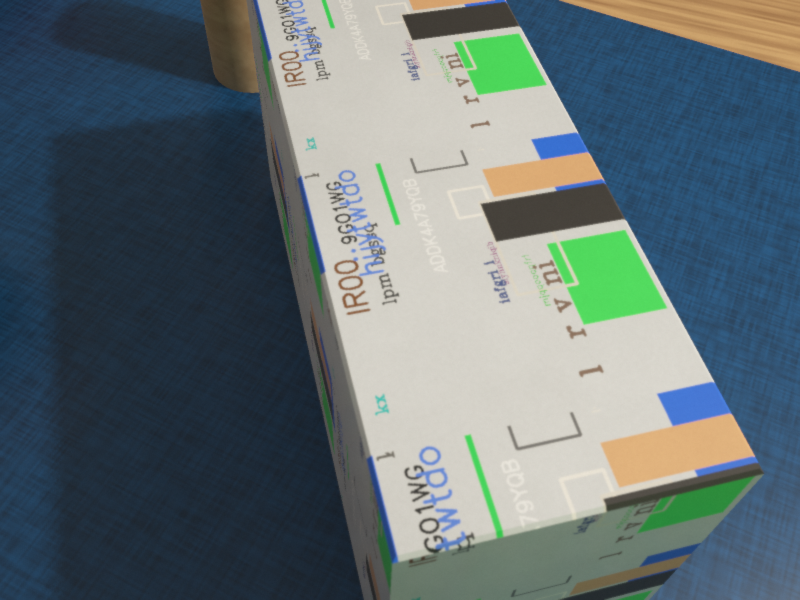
From this vantage point, how far off is pixel (312,74)?
195 mm
Verify: pixel (497,155) has smaller depth from the camera than pixel (535,338). Yes or no?
No
What's the z-distance of pixel (555,376) from the camera?
147 mm
